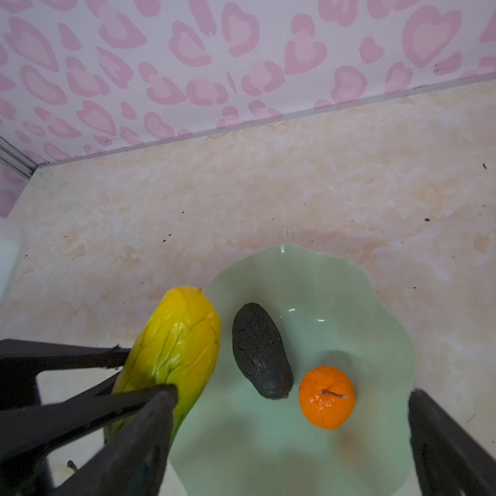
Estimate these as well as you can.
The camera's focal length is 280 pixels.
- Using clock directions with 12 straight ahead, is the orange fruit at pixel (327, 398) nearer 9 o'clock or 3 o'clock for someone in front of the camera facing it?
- 9 o'clock.
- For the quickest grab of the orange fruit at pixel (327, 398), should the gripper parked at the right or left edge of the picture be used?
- Right.
